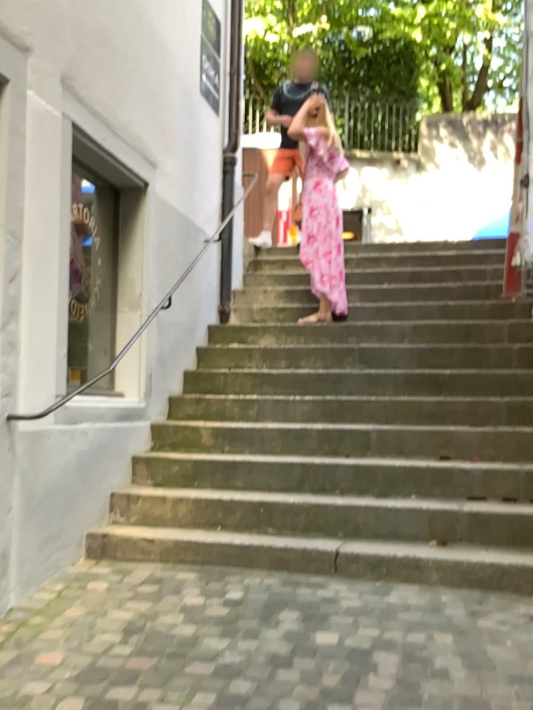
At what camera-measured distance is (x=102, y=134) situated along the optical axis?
4724 mm

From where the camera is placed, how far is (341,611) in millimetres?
3522

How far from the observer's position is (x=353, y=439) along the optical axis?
4975 millimetres

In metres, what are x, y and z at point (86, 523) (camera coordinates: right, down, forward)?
(-0.90, 0.84, 4.44)

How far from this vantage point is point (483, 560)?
401 centimetres

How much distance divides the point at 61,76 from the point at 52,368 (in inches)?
52.2

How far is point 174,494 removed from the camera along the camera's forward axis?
15.6 feet

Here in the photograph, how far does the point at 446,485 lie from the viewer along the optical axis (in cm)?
454

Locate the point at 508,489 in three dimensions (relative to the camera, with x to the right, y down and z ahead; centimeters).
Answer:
(121, 67, 447)

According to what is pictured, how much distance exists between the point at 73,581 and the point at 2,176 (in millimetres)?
1756

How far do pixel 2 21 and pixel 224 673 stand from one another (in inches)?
101

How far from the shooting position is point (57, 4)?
13.2 ft

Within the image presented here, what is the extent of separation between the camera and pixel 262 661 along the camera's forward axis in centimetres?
306

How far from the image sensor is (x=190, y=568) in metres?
4.05

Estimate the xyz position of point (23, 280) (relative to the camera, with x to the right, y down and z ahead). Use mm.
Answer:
(-998, -305, 3702)
